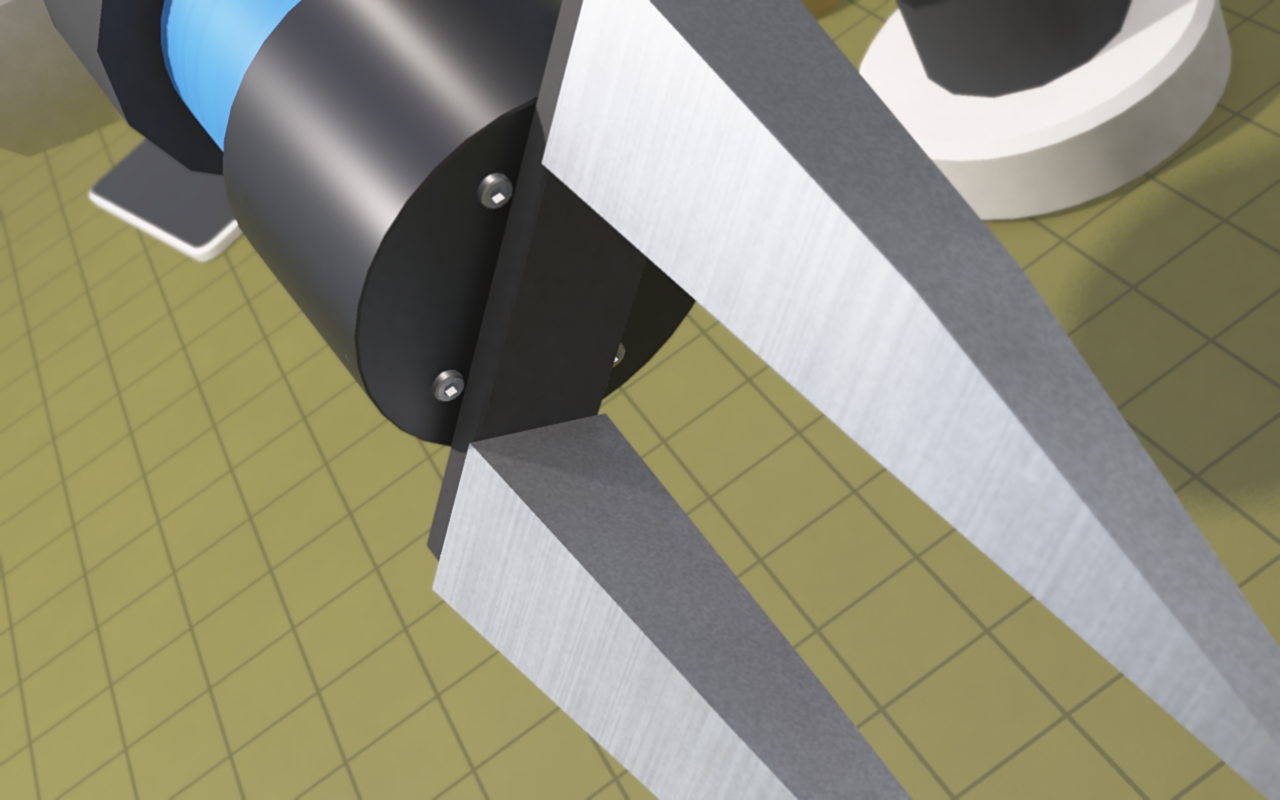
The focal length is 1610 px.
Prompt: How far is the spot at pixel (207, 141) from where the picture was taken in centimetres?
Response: About 29.7 cm from the camera.

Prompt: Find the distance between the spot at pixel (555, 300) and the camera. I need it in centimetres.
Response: Roughly 23.4 cm from the viewpoint.

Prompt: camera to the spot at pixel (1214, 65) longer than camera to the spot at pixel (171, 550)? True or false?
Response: False

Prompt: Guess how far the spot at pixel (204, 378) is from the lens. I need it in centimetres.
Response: Somewhere near 71.3 cm.

